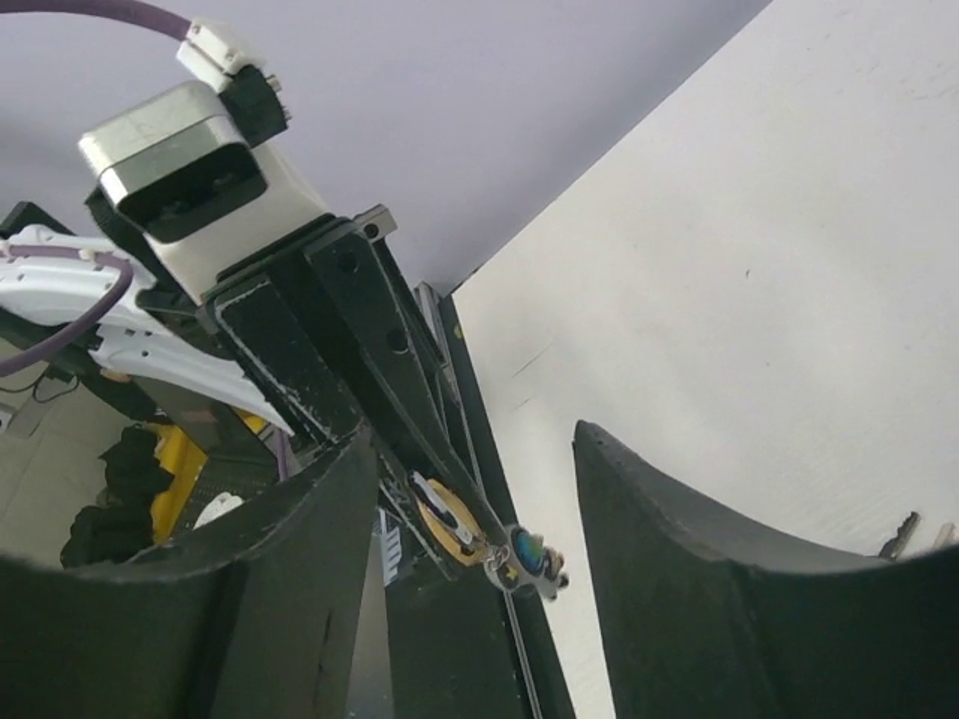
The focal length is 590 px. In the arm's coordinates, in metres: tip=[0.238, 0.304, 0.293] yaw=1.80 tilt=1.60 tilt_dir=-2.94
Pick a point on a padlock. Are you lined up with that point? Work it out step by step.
Padlock: pixel (448, 520)
Going straight down, the gripper lands at: (826, 665)
Gap right in the picture ≈ -0.046 m
Gap up in the picture ≈ 0.007 m
Picture right, in the arm's axes = (cos(yaw), sin(yaw)) = (cos(1.80), sin(1.80)) = (-0.227, 0.974)
Picture up, in the arm's axes = (-sin(yaw), cos(yaw)) = (-0.974, -0.227)
Move = gap right × picture right + gap up × picture up = -0.046 × (-0.227, 0.974) + 0.007 × (-0.974, -0.227) = (0.004, -0.046) m
Target = tip + move = (0.238, 0.304) + (0.004, -0.046) = (0.242, 0.258) m
Distance to move = √(0.004² + (-0.046)²) = 0.046 m
Lined up (within 0.02 m)? 0.046 ≥ 0.02, so no
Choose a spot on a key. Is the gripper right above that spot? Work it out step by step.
Key: pixel (526, 557)
Going straight down, the gripper lands at: (826, 665)
Gap right in the picture ≈ -0.037 m
Gap up in the picture ≈ 0.000 m
Picture right, in the arm's axes = (cos(yaw), sin(yaw)) = (cos(1.80), sin(1.80)) = (-0.227, 0.974)
Picture up, in the arm's axes = (-sin(yaw), cos(yaw)) = (-0.974, -0.227)
Move = gap right × picture right + gap up × picture up = -0.037 × (-0.227, 0.974) + 0.000 × (-0.974, -0.227) = (0.008, -0.036) m
Target = tip + move = (0.238, 0.304) + (0.008, -0.036) = (0.246, 0.268) m
Distance to move = √(0.008² + (-0.036)²) = 0.037 m
Lined up (within 0.02 m)? 0.037 ≥ 0.02, so no
